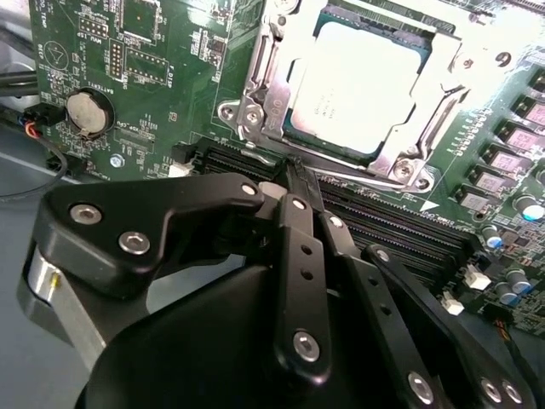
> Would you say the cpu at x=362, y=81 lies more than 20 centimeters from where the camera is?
no
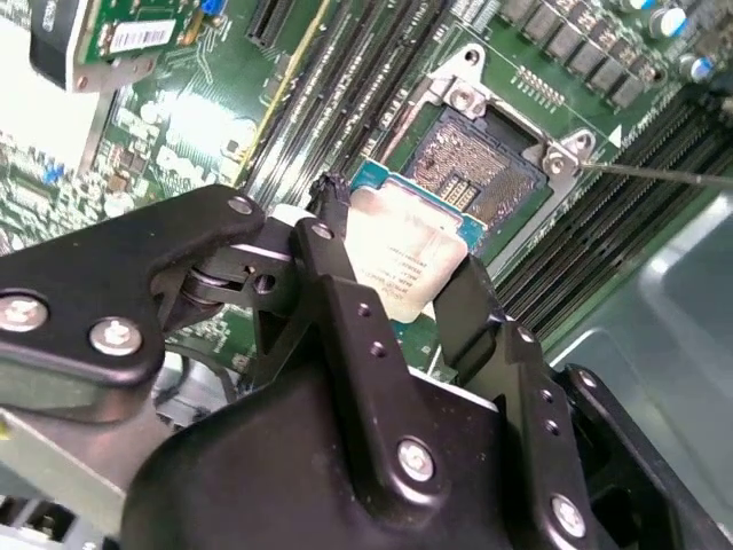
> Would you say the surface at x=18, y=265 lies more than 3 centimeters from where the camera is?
yes
